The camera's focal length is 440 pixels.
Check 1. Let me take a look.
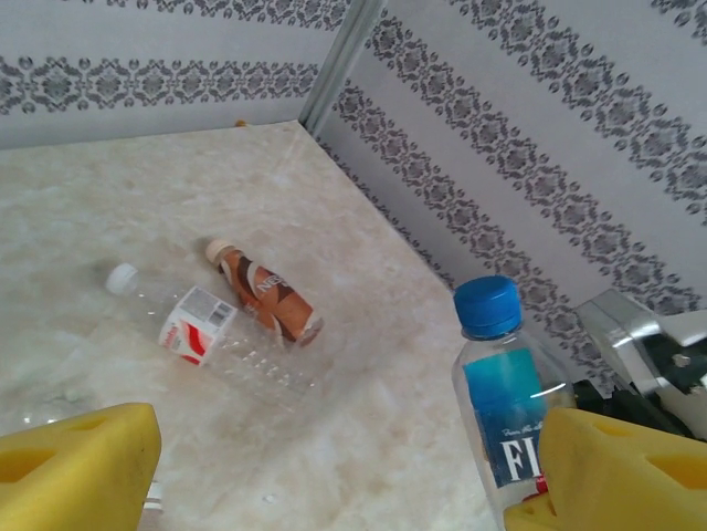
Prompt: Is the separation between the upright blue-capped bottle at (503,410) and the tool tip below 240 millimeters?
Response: yes

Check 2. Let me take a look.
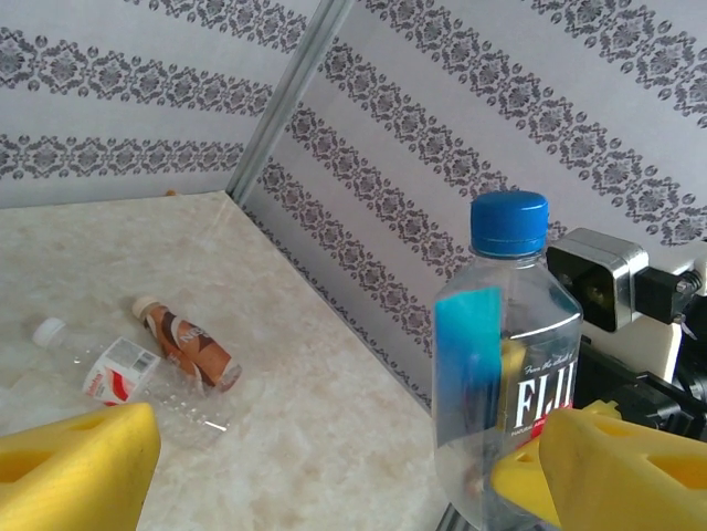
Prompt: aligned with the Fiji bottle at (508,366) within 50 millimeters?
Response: no

